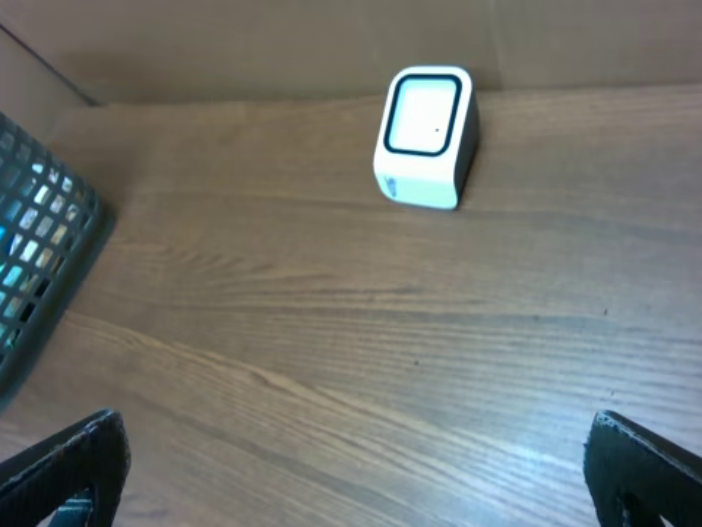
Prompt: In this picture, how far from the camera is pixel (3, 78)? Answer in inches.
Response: 34.8 in

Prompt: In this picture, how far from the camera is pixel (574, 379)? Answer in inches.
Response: 15.4 in

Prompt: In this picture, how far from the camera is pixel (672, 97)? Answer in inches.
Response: 18.1 in

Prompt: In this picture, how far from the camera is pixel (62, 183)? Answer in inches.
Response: 25.0 in

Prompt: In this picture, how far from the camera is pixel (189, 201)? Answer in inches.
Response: 26.9 in

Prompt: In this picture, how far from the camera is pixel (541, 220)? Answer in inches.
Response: 18.1 in

